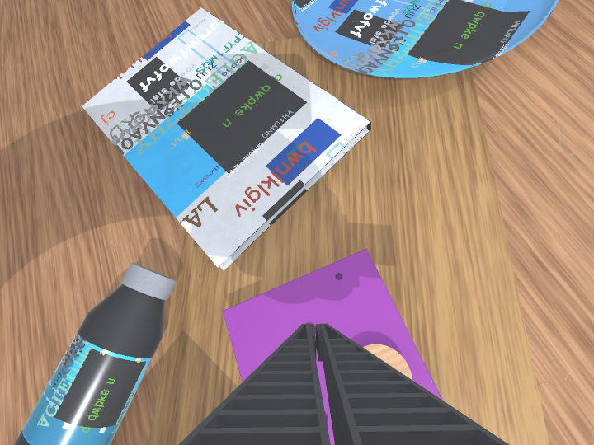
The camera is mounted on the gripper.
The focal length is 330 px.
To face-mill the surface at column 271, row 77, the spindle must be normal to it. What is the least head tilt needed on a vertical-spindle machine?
0 degrees

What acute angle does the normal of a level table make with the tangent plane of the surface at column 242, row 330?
90 degrees

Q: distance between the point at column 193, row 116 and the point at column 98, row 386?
8in

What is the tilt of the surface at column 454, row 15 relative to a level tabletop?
0 degrees

